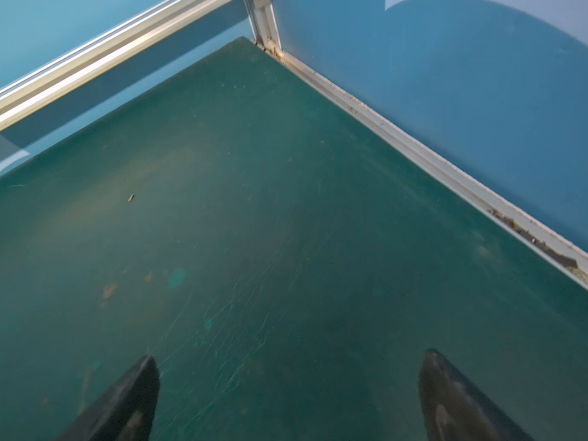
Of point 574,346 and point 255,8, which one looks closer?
point 574,346

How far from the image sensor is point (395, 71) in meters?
0.297

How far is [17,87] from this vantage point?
344 mm

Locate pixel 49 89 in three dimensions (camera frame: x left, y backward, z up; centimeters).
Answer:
(32.2, -35.4, 16.2)

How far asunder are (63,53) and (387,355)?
0.504 meters

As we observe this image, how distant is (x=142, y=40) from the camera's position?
1.209 ft

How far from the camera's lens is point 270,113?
1.153 feet

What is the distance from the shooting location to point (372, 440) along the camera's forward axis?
7.15 inches

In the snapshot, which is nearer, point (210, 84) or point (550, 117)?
point (550, 117)

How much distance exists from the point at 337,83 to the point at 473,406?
0.379m

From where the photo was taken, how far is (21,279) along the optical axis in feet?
0.977

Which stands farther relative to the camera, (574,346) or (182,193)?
(182,193)

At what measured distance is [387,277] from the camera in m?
0.227

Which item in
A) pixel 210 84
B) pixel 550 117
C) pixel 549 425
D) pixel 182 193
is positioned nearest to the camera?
pixel 549 425

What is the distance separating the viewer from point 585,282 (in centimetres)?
20.1

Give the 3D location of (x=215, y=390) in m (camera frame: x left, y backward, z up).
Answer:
(0.057, -0.211, -0.114)

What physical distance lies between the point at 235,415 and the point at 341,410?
0.072 metres

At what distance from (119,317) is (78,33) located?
356mm

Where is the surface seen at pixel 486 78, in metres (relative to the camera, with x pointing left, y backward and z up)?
(-0.149, -0.224, 0.104)

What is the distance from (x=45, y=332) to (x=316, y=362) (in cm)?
25.1

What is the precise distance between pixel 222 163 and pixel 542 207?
0.299 metres

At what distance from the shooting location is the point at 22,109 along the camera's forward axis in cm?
34.9

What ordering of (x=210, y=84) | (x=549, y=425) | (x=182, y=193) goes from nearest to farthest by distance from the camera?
(x=549, y=425) < (x=182, y=193) < (x=210, y=84)
